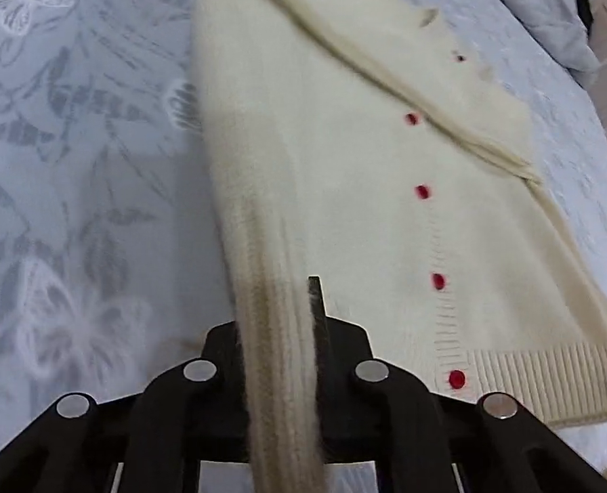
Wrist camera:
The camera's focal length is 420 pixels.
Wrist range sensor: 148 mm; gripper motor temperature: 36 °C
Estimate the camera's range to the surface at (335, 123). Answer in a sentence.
Seen from the camera, the surface at (335, 123) lies at a depth of 28.7cm.
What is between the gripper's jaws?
A ribbed part of the cream garment, seemingly its sleeve, is between the jaws.
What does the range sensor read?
The wrist range sensor reads 148 mm.
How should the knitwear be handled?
Grip it gently and lift it slowly so the knit doesn't stretch or snag.
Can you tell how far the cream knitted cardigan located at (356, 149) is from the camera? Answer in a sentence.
Looking through the camera, the cream knitted cardigan located at (356, 149) is about 29.0cm away.
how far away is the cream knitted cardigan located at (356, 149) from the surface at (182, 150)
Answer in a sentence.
Going straight from the surface at (182, 150) to the cream knitted cardigan located at (356, 149) covers 12.3cm.
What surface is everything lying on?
It is lying on a pale blue-grey patterned fabric, which looks like bedding.
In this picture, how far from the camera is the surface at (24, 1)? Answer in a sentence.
The distance from the camera to the surface at (24, 1) is 19.4cm.
